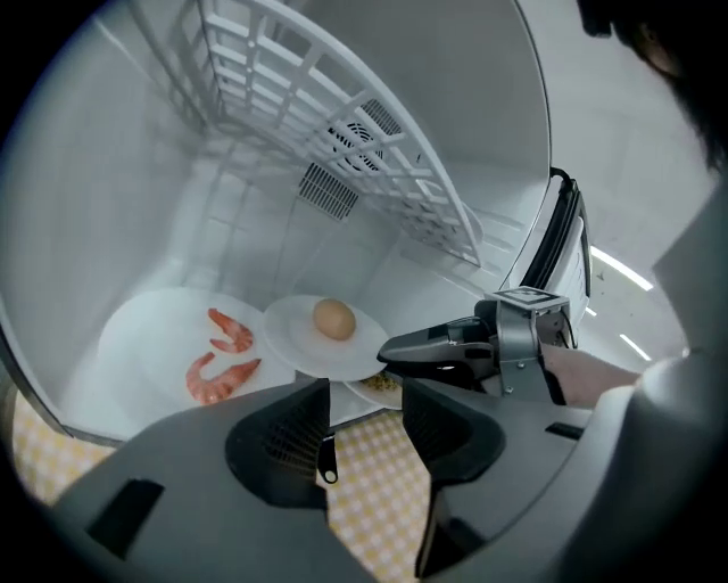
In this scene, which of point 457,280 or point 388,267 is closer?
point 457,280

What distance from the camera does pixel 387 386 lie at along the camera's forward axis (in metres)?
0.196

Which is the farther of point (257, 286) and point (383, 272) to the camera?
point (383, 272)

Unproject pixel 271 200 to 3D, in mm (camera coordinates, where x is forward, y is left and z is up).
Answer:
(186, 119, 116)

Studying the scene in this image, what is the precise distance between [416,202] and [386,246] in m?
0.164

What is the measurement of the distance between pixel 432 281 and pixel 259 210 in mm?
273

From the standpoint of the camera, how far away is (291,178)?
18.6 centimetres

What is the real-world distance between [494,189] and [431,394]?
1.066ft

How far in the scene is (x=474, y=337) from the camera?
0.132 metres

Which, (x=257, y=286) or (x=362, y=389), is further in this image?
(x=257, y=286)

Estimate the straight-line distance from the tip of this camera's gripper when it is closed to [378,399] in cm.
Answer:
9.0

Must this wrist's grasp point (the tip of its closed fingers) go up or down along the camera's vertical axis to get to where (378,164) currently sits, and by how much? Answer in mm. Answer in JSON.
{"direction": "up", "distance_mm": 165}

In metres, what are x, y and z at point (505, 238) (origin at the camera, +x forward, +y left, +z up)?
(0.206, -0.206, 0.080)

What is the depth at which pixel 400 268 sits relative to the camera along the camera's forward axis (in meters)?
0.320

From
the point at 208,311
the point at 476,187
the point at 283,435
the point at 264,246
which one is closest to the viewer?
the point at 283,435

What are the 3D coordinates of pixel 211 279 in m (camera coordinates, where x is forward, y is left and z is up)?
(0.176, 0.198, 0.017)

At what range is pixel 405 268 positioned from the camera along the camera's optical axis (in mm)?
314

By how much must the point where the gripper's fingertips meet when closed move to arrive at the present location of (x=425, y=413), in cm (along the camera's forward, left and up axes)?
(-4.1, -2.1, -0.4)

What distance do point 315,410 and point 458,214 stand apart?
177 mm

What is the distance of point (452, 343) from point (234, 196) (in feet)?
0.901

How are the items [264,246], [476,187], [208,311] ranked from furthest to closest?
[476,187]
[264,246]
[208,311]

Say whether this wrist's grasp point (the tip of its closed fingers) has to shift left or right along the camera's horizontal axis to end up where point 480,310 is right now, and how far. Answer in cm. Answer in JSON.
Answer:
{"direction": "right", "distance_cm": 9.8}

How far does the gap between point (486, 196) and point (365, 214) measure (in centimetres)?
20.9

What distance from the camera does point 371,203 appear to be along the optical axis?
26.0cm

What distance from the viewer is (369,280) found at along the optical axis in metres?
0.346

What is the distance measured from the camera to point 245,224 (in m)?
0.180

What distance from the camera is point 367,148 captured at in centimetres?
11.0
